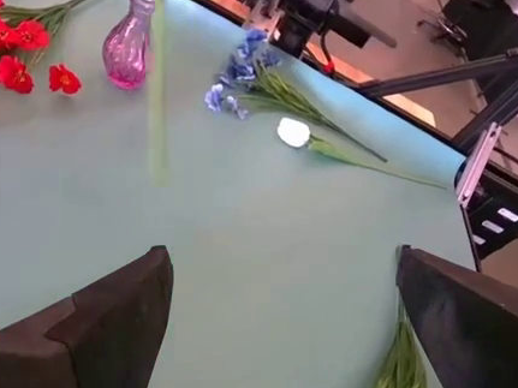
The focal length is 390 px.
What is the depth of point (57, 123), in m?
0.387
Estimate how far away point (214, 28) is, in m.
0.635
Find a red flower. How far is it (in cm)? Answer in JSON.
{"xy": [15, 76], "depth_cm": 38.1}
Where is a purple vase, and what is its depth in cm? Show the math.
Position in the image: (126, 42)
Opposite edges: (110, 33), (148, 38)
Span in the image = sqrt((148 - 110)^2 + (38 - 33)^2) = 38 px
True span ≈ 4.2 cm
Depth = focal length * true span / span in the image = 390 * 4.2 / 38 = 43.1 cm
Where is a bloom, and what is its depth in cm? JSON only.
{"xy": [30, 30], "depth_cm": 40.2}
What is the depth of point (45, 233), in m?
0.313
